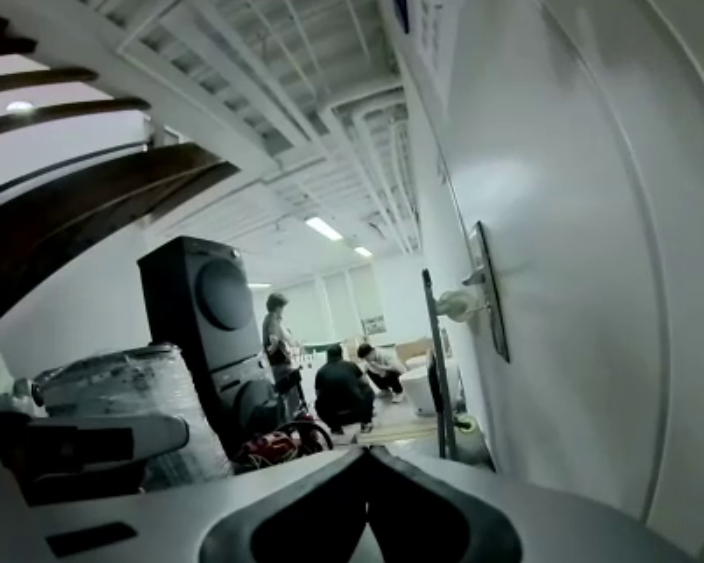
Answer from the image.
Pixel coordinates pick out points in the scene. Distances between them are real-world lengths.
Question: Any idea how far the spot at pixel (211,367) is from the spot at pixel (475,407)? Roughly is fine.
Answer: approximately 164 centimeters

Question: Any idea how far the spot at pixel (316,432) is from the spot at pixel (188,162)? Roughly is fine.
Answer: approximately 189 centimeters

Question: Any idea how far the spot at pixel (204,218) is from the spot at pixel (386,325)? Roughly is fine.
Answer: approximately 361 centimeters

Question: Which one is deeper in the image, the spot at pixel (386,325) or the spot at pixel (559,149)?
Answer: the spot at pixel (386,325)

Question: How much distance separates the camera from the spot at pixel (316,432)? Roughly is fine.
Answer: approximately 153 centimeters

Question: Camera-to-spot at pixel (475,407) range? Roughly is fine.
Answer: approximately 147 centimeters

